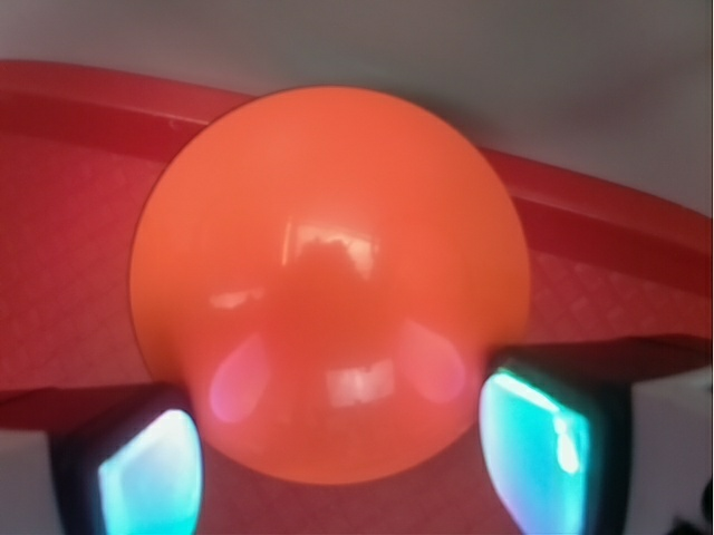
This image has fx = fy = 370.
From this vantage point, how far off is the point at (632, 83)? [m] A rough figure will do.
approx. 0.07 meters
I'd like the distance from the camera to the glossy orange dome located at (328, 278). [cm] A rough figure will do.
approx. 6 centimeters
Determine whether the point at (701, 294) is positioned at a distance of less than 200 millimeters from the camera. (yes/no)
yes
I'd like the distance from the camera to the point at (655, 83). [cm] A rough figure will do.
approx. 7 centimeters
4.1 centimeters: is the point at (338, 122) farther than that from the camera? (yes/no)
yes
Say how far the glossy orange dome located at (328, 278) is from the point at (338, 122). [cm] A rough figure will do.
approx. 3 centimeters
